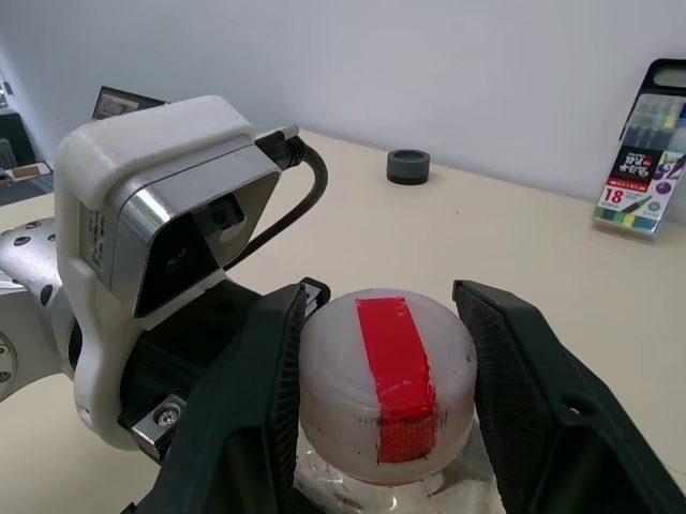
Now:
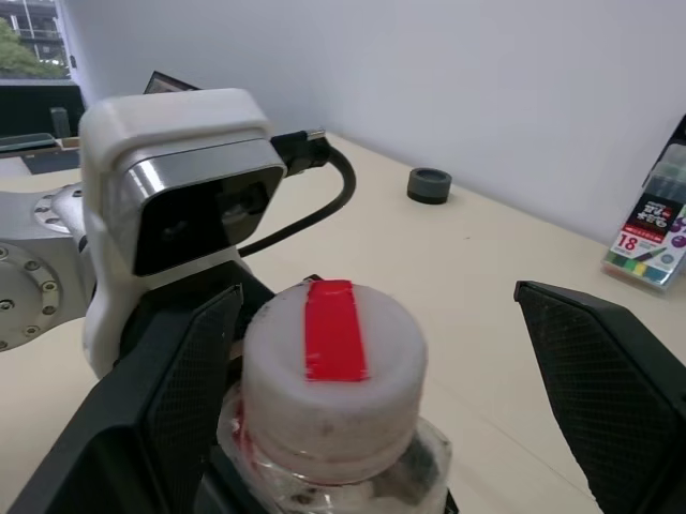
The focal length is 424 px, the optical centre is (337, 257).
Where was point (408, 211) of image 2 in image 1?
[390, 195]
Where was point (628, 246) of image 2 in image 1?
[615, 199]
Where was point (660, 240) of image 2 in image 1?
[645, 189]
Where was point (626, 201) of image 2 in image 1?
[605, 157]
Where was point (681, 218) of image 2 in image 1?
[662, 165]
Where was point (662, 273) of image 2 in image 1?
[651, 221]
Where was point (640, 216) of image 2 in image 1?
[622, 169]
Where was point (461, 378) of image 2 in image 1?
hidden
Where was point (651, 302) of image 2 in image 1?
[643, 251]
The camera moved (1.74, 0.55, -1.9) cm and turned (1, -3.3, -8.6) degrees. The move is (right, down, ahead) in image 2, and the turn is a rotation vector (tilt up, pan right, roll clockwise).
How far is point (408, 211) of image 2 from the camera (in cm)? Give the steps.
Same point in image 1: (390, 195)
Lens distortion: small
Without the rotation = (390, 195) rotated by (-1, 3.3, 8.6) degrees = (423, 212)
Shift in x = 423 − 408 = 15 px
Pixels from centre = 423 − 337 = 86 px
Depth = (focal length × move right − pixels from centre × move ahead) / shift = (424 × 1.74 − 86 × (-1.9)) / 15 = (737.76 − (-163.4)) / 15 = 901.16 / 15 = 60.1 cm
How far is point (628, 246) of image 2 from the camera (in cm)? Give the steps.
Same point in image 1: (615, 199)
Lens distortion: small
Without the rotation = (615, 199) rotated by (-1, 3.3, 8.6) degrees = (656, 250)
Shift in x = 656 − 628 = 28 px
Pixels from centre = 656 − 337 = 319 px
Depth = (focal length × move right − pixels from centre × move ahead) / shift = (424 × 1.74 − 319 × (-1.9)) / 28 = (737.76 − (-606.1)) / 28 = 1343.86 / 28 = 48.0 cm
